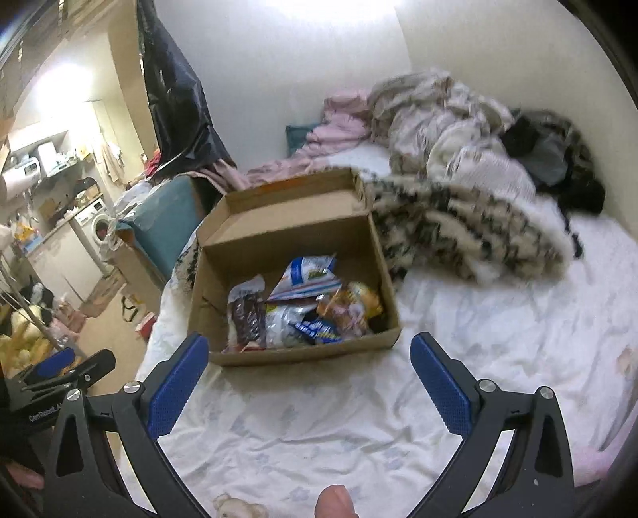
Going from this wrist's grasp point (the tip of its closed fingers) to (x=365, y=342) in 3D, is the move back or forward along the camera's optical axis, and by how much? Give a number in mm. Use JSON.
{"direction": "forward", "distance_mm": 148}

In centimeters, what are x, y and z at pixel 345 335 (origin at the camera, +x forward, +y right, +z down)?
(29.8, 4.6, 8.9)

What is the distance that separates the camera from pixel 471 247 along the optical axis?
0.324 meters

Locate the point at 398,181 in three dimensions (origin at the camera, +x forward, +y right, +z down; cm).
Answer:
(45.4, 18.0, -16.8)

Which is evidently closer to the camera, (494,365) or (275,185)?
(494,365)

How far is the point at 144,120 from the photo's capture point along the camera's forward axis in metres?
1.262

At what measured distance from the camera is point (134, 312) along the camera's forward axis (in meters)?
1.213

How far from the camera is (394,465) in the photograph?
193 mm

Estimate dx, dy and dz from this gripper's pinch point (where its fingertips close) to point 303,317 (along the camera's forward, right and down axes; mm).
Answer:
(217, -9, 39)

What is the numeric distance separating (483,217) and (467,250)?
0.066 metres

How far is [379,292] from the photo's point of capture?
1.214 feet

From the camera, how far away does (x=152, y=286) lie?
35.55 inches

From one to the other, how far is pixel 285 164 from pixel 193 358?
1328 millimetres

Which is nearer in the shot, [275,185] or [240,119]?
[275,185]

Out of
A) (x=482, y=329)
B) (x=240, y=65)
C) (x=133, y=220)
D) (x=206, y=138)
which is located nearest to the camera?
(x=482, y=329)

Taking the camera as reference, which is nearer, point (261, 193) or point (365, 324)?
point (365, 324)

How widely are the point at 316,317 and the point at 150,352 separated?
39.0cm

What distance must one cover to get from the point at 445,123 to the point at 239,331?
79.4 cm

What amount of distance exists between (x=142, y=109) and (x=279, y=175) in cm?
125.4

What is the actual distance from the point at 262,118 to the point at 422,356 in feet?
5.727

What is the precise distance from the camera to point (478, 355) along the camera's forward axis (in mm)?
256

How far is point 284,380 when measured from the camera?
0.323 m

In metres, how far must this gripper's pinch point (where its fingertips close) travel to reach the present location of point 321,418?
0.211

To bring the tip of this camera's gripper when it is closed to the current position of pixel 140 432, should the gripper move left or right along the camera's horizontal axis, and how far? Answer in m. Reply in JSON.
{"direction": "left", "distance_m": 0.048}

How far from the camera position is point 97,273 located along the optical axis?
2029 millimetres

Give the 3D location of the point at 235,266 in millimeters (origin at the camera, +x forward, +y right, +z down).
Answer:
(436, -136, 3)

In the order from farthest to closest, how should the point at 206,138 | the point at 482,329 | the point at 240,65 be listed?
the point at 240,65, the point at 206,138, the point at 482,329
